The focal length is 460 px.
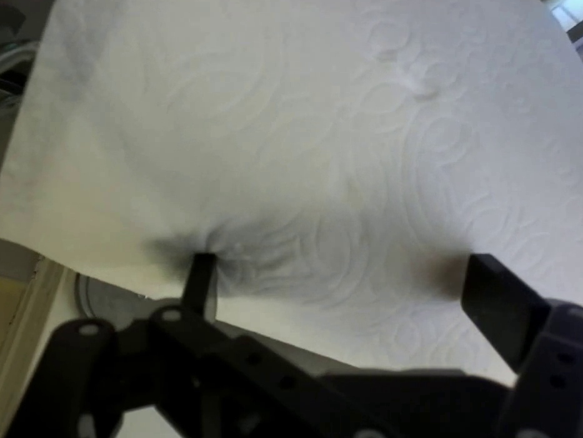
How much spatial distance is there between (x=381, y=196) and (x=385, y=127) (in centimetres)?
2.2

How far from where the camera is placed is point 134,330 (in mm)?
113

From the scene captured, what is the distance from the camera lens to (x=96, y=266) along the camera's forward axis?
0.147 metres

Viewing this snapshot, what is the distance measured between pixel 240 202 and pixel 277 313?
0.045 m

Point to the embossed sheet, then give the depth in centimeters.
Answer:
(318,116), 14.2 centimeters

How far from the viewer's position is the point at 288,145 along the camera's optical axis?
0.464ft

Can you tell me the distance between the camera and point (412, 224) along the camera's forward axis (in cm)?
15.5

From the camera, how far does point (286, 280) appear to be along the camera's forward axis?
0.507 feet

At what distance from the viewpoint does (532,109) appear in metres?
0.160

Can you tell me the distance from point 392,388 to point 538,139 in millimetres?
111

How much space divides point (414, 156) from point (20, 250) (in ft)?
3.493

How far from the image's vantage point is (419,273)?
0.530 ft

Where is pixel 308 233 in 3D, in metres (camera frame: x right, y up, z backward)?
(0.005, -0.005, -0.149)

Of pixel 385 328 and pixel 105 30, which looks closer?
pixel 105 30

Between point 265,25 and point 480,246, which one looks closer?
point 265,25

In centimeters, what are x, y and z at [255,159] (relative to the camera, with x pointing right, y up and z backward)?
(-1.1, 1.8, -14.0)

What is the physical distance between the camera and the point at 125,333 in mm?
112
